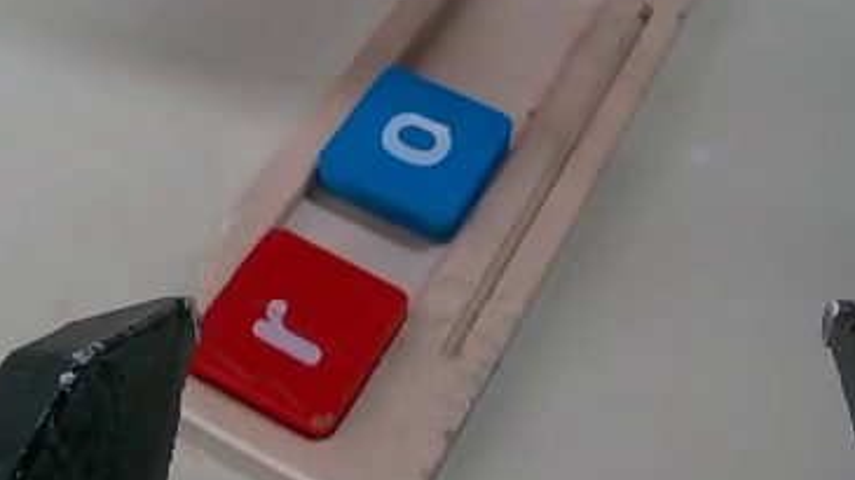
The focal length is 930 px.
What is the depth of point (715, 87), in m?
0.22
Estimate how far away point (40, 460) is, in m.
0.07
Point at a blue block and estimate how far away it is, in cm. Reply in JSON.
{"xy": [415, 155], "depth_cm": 18.9}
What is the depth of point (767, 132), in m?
0.21
